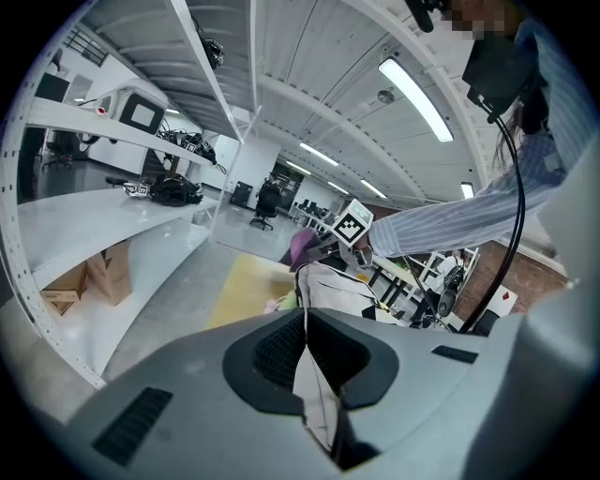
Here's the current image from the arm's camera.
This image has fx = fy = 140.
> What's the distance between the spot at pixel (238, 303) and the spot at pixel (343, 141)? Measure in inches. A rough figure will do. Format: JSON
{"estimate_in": 156}
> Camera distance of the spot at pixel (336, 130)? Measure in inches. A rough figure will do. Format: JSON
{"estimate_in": 108}
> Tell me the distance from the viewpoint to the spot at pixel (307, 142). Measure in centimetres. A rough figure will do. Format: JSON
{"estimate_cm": 401}
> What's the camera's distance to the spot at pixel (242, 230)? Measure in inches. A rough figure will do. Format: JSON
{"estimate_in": 115}
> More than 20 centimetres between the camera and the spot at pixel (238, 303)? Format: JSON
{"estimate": true}
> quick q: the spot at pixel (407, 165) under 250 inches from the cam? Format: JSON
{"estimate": true}
